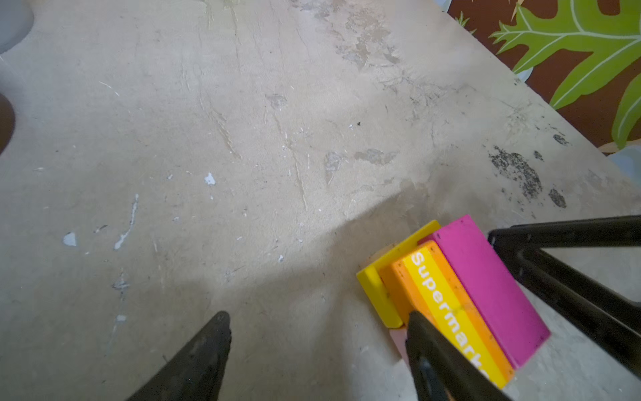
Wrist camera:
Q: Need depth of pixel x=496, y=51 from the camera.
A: 38.5 cm
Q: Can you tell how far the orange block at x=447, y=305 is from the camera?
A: 9.7 cm
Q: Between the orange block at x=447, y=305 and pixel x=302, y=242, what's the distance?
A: 8.1 cm
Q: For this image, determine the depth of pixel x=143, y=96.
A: 16.2 cm
